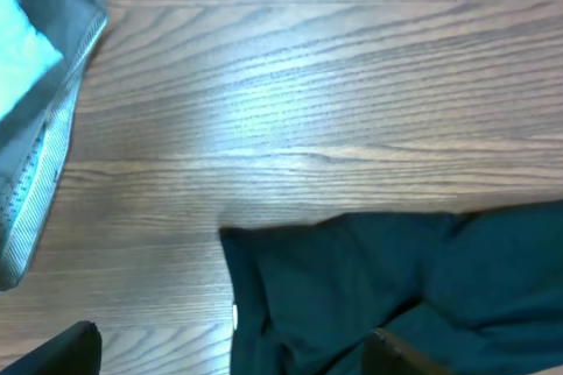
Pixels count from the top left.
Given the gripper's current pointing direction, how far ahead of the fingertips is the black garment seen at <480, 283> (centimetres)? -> 22.6
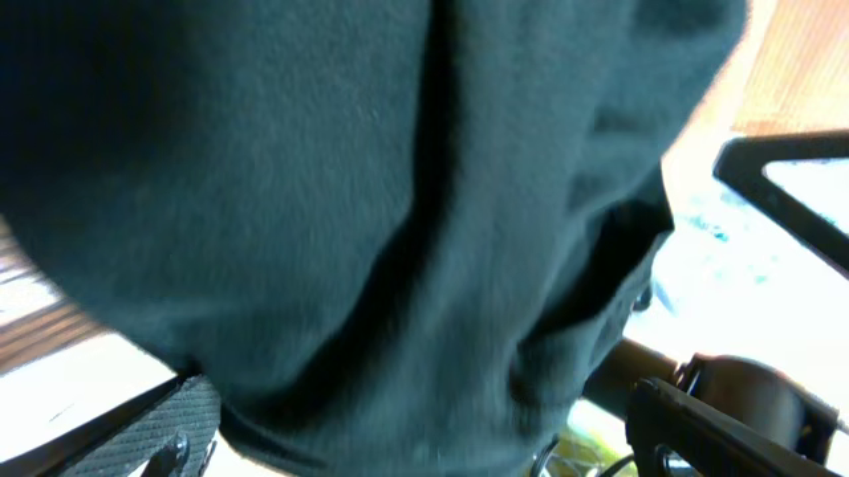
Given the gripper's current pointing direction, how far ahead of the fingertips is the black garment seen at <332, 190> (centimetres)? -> 1.5
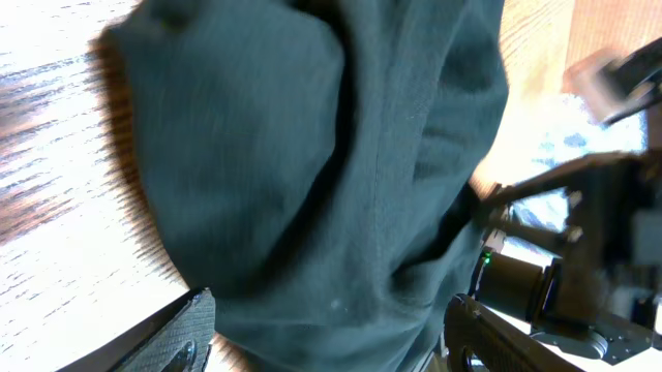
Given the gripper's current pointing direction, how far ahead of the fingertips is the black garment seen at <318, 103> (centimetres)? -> 5.9
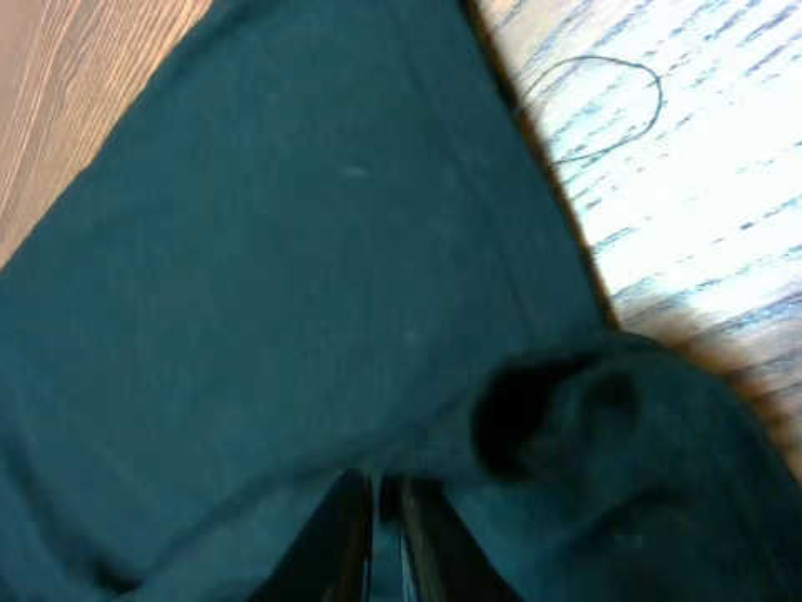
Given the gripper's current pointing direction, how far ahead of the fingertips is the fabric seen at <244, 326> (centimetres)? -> 10.8
